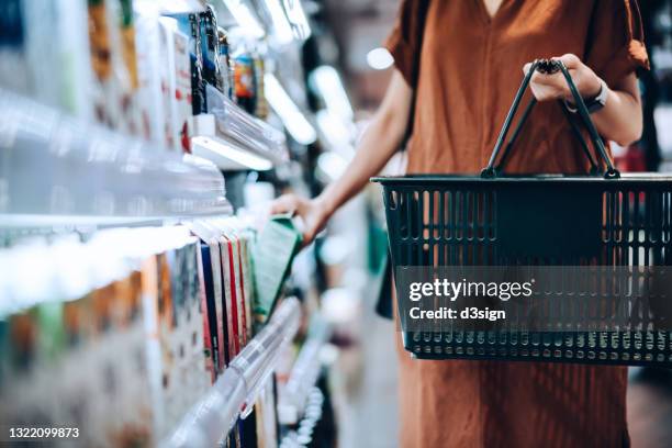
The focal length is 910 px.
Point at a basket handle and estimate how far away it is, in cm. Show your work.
Location: (528, 109)
Edges: (506, 116), (598, 134)
Apparent size = sqrt((598 - 506)**2 + (134 - 116)**2) = 94 px
True size ~ 11.4 cm
Depth = focal length * true size / apparent size = 910 * 11.4 / 94 = 110.4 cm
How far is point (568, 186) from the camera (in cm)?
110.5
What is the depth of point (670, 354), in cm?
110.1
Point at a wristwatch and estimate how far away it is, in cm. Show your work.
Location: (592, 101)
Edges: (570, 111), (608, 92)
Apparent size = sqrt((608 - 570)**2 + (111 - 92)**2) = 42 px
True size ~ 5.7 cm
Depth = focal length * true size / apparent size = 910 * 5.7 / 42 = 123.5 cm
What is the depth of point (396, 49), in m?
1.397
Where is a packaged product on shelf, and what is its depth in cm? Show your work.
Location: (179, 332)
Edges: (179, 248), (181, 417)
Apparent size = sqrt((181 - 179)**2 + (417 - 248)**2) = 169 px
True size ~ 19.7 cm
Depth = focal length * true size / apparent size = 910 * 19.7 / 169 = 106.1 cm
